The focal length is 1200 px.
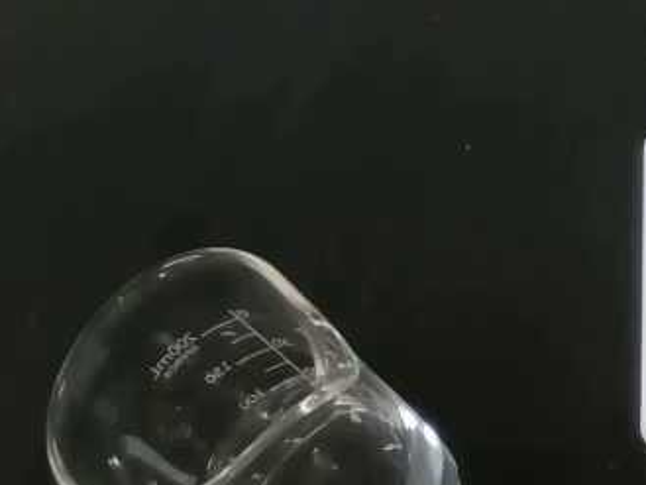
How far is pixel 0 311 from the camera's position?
0.470 meters

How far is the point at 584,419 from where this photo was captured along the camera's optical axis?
32.9cm

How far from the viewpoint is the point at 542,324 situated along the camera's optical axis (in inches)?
13.81

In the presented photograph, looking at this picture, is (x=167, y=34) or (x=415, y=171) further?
(x=167, y=34)

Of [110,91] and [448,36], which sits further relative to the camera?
[110,91]

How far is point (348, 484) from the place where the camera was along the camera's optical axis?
0.967 ft

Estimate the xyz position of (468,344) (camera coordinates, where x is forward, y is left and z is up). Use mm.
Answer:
(360, -44, -31)

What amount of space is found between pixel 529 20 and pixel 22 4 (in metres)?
0.265

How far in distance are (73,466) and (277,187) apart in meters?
0.175

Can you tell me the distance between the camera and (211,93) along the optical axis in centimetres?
48.0

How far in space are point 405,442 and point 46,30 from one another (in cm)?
32.0

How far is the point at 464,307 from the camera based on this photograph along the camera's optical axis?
36.8 centimetres

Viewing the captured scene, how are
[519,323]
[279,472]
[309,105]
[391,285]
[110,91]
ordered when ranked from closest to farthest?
1. [279,472]
2. [519,323]
3. [391,285]
4. [309,105]
5. [110,91]

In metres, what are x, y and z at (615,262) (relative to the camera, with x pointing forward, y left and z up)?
(0.350, -0.087, -0.006)

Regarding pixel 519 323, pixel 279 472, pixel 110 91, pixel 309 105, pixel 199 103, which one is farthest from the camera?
pixel 110 91

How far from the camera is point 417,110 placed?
0.422 meters

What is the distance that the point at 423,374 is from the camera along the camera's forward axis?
0.362 metres

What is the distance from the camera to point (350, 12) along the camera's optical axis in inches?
18.34

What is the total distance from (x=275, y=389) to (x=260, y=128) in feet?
0.472

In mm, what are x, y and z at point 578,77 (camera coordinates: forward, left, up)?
(394, -85, 55)

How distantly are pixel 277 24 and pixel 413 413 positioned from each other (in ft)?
0.693

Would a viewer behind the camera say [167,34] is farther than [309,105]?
Yes

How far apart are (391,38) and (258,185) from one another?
0.075m
